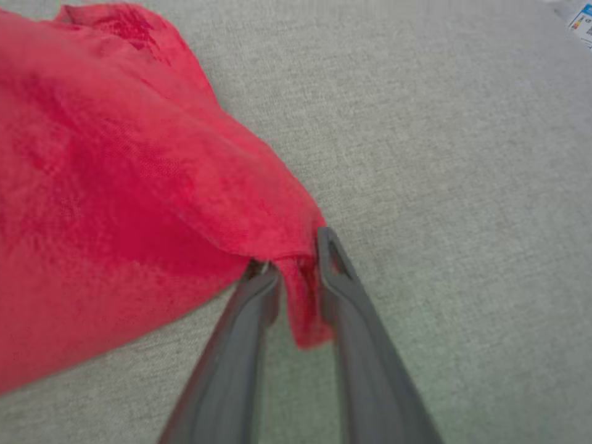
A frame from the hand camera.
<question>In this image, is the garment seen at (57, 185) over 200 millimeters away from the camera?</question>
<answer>No.</answer>
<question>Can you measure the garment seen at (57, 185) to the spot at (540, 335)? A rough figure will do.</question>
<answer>~20 centimeters.</answer>
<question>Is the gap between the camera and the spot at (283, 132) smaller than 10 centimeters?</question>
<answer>No.</answer>
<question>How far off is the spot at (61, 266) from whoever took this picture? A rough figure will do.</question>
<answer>~11 centimeters.</answer>
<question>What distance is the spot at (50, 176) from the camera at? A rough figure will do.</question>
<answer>~12 centimeters.</answer>
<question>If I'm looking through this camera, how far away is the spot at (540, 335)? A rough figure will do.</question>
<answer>~12 centimeters.</answer>
